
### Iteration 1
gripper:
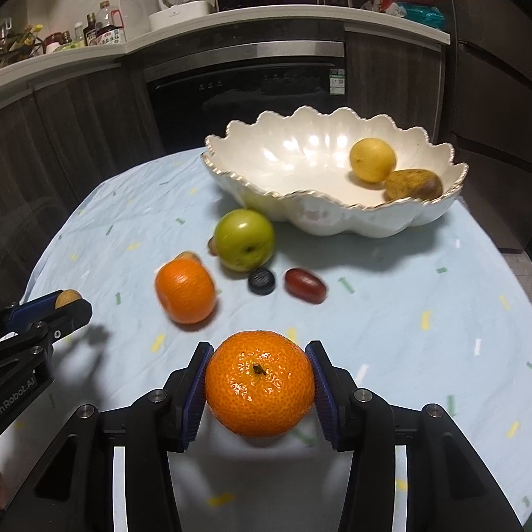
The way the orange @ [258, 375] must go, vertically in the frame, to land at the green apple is up.

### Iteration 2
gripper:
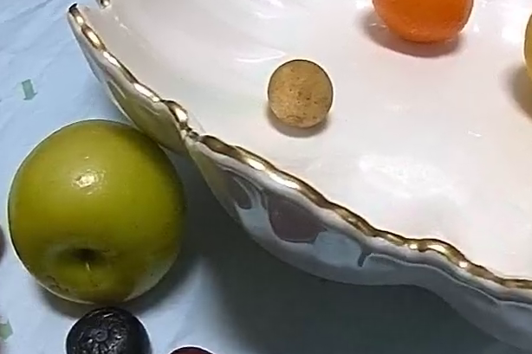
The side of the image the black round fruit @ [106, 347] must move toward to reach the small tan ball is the right.
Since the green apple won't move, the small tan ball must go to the left in the image to meet it.
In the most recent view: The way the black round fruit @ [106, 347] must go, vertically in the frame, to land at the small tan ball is up.
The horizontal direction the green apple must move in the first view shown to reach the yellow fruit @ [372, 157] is right.
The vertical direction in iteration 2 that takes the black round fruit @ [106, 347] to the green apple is up.
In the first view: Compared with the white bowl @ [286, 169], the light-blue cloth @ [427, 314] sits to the right in the photo.
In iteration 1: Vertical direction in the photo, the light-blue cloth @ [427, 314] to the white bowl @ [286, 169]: up.
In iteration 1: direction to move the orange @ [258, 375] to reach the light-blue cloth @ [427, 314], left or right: right
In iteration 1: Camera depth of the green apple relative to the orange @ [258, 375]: farther.
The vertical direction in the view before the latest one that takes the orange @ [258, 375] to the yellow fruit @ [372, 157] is up.
